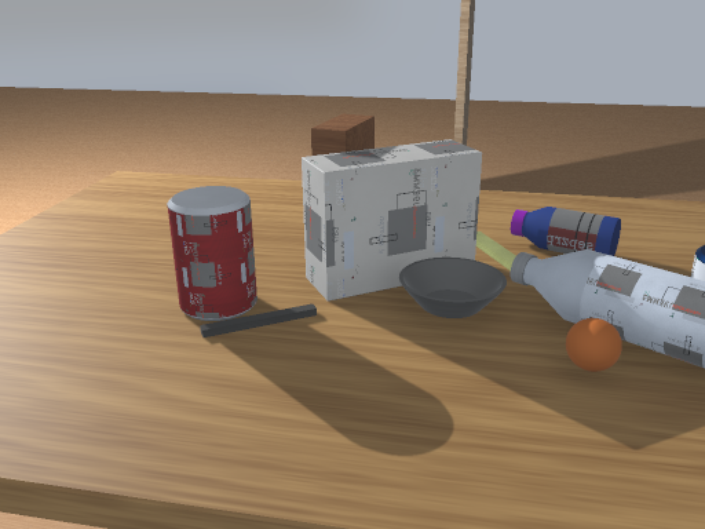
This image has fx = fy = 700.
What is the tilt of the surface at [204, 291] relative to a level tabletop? 90 deg
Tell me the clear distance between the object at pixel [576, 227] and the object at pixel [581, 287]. 9.7 centimeters
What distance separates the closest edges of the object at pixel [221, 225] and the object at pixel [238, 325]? 1.1 centimeters
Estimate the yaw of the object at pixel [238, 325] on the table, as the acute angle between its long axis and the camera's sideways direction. 23 deg
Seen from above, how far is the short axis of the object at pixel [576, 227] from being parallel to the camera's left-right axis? 58 deg
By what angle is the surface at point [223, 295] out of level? 90 deg
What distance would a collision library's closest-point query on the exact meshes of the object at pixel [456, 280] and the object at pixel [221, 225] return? 13.7 centimeters
